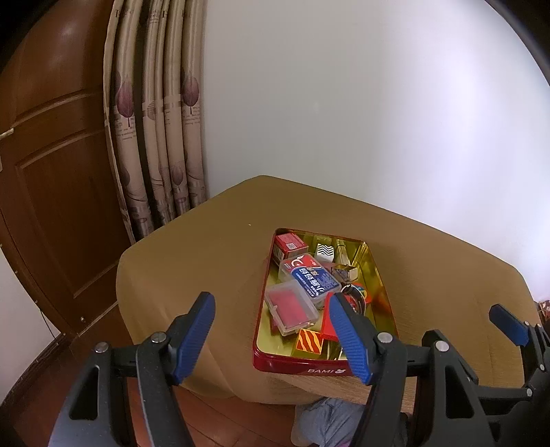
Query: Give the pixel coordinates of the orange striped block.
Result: column 309, row 340
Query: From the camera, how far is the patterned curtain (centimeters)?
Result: I'd estimate 65.7 cm.
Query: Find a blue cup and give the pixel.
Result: I can't see the blue cup here.
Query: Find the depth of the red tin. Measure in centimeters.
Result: Roughly 19.8 cm.
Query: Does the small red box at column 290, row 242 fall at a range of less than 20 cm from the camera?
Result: No.
